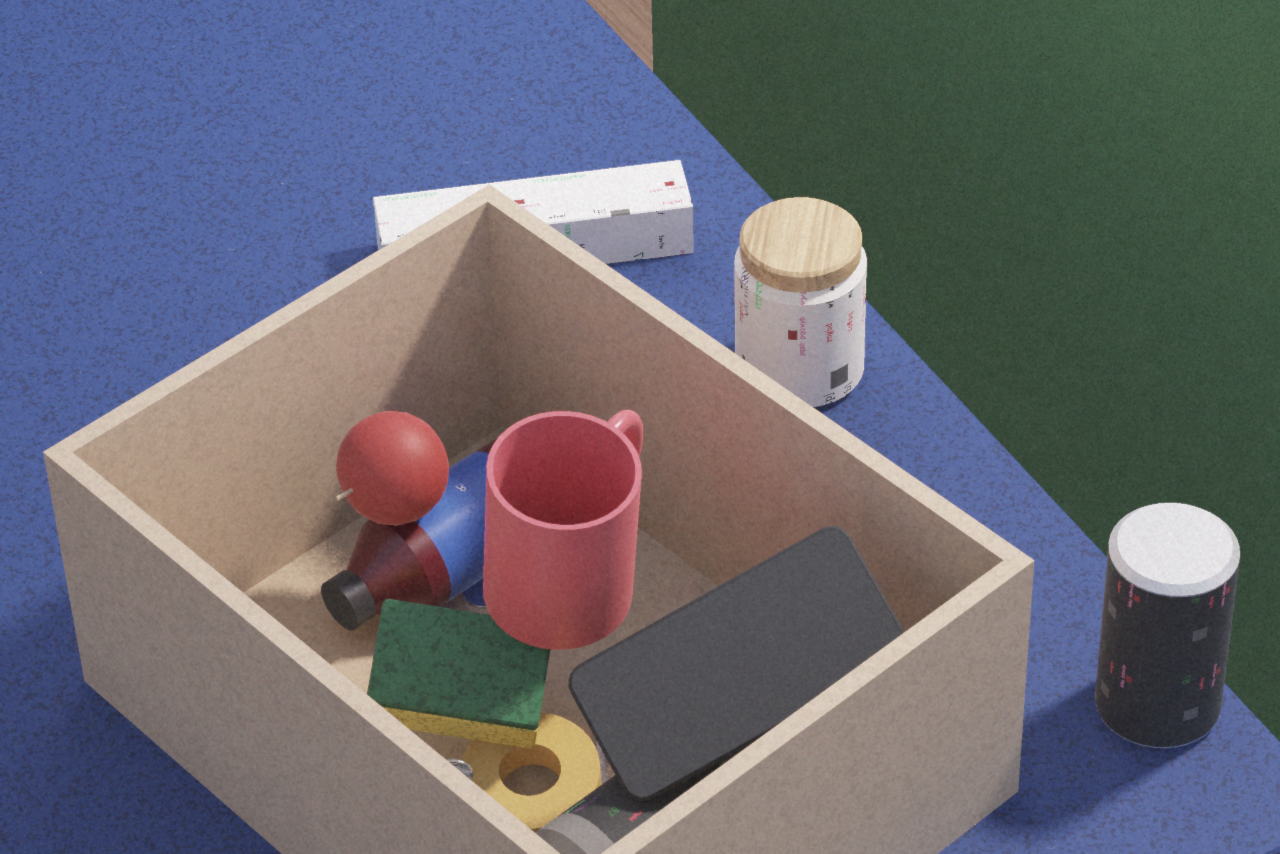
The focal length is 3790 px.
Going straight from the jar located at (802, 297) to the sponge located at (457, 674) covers 0.32m.
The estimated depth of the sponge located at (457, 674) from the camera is 1.93m.
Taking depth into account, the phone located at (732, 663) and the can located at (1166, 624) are 0.22m apart.
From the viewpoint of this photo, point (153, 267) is 2.27m away.
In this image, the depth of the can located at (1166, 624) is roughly 1.91m.
